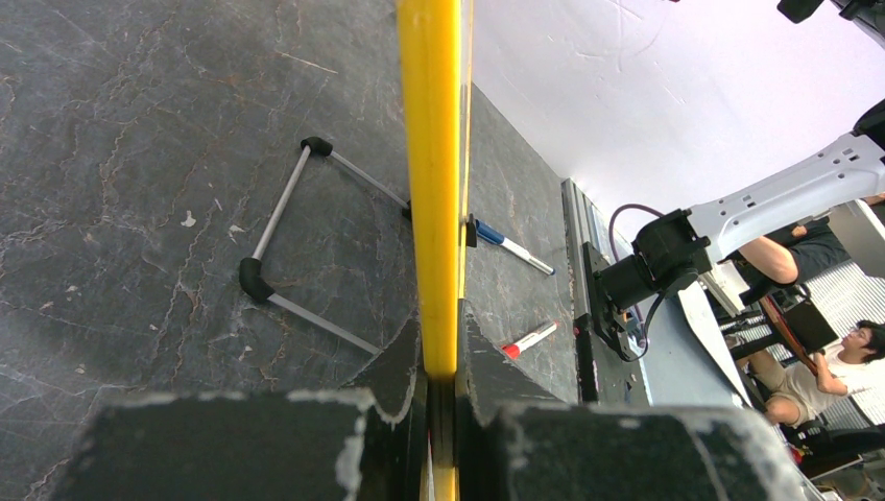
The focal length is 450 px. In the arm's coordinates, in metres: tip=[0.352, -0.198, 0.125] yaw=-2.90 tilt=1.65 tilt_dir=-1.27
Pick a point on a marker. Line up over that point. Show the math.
Marker: at (489, 235)
Where the gripper would land: (281, 427)
Error right in the image ≈ 0.168 m
Error up in the image ≈ 0.255 m
Image right, in the arm's axes = (cos(yaw), sin(yaw)) = (cos(-2.90), sin(-2.90)) = (-0.971, -0.239)
Image up, in the arm's axes = (-sin(yaw), cos(yaw)) = (0.239, -0.971)
Move = error right × image right + error up × image up = 0.168 × (-0.971, -0.239) + 0.255 × (0.239, -0.971) = (-0.102, -0.288) m
Target = tip + move = (0.352, -0.198) + (-0.102, -0.288) = (0.250, -0.486) m
Distance to move = √((-0.102)² + (-0.288)²) = 0.306 m
Lined up before moving (within 0.02 m)? 0.306 ≥ 0.02, so no
